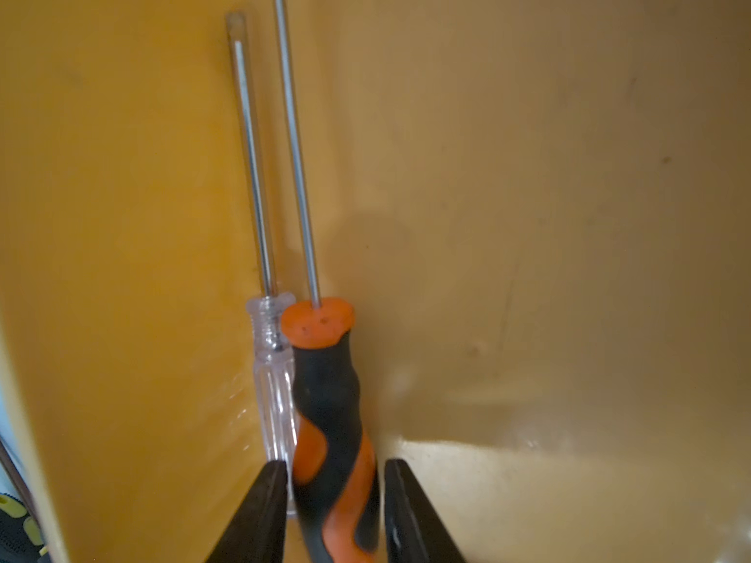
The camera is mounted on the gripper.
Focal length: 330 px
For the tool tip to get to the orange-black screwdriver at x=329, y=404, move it 0.00 m left, 0.03 m up and 0.00 m back.
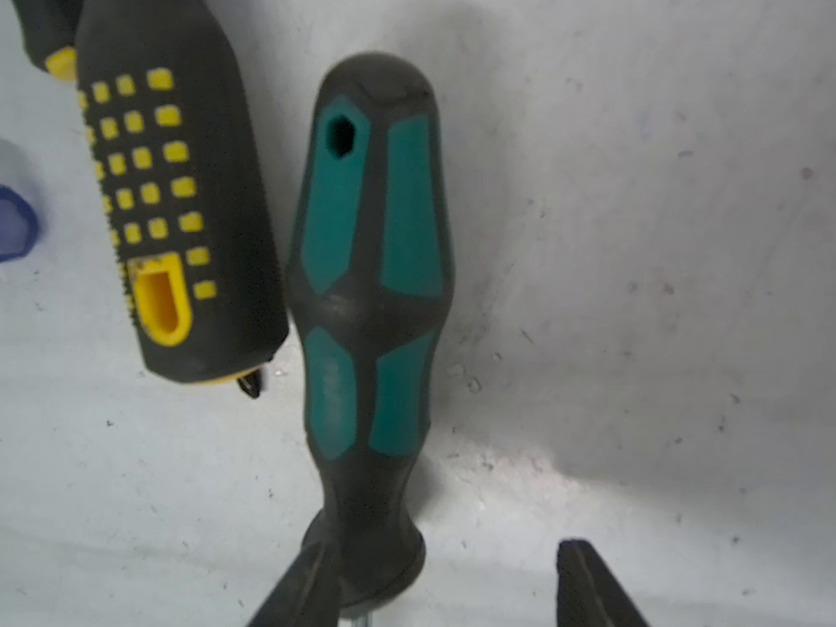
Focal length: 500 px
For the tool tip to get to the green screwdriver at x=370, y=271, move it 0.01 m left, 0.05 m up and 0.01 m forward.
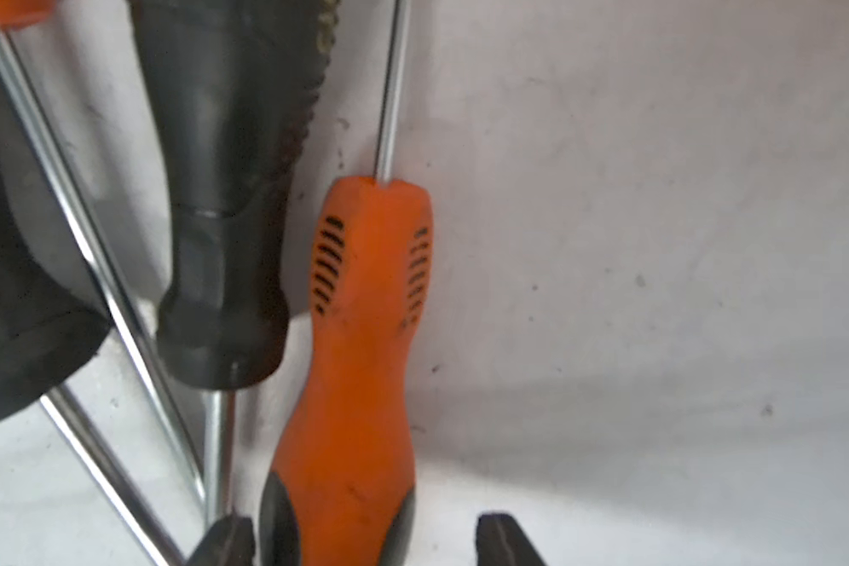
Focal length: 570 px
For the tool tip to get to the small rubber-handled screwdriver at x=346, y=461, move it 0.00 m left, 0.02 m up and 0.00 m back.
